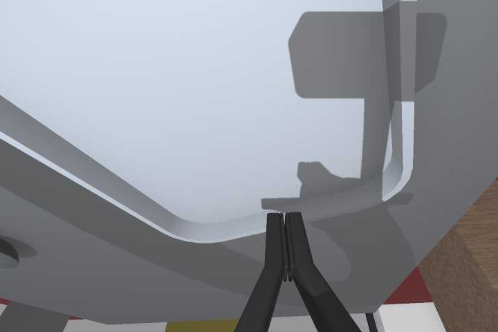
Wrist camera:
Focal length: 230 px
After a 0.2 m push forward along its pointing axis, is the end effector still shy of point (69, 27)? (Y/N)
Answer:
N
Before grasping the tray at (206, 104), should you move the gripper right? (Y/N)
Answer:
N
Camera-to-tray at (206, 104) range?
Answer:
0.165 m
